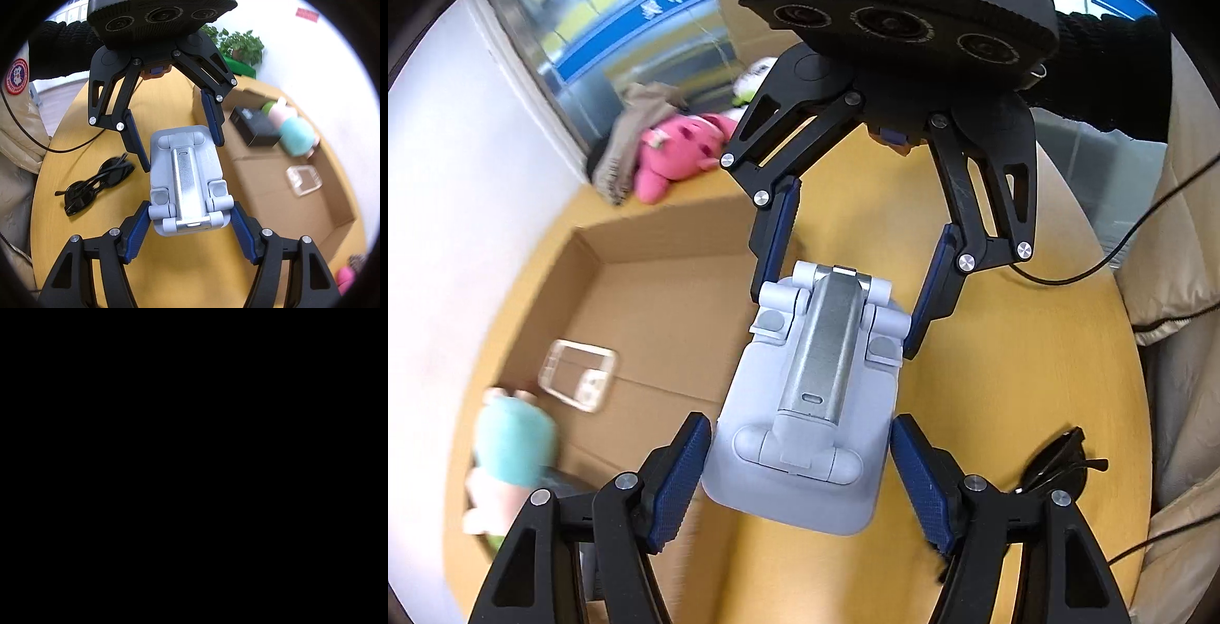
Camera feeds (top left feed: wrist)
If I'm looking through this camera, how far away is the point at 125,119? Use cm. ~9.8cm
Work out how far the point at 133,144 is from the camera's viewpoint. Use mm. ~104mm
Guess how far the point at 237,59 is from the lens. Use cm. ~102.3cm
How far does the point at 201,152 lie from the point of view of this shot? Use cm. ~12.5cm
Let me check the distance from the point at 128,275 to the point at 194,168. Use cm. ~17.1cm
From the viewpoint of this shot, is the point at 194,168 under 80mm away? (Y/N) N
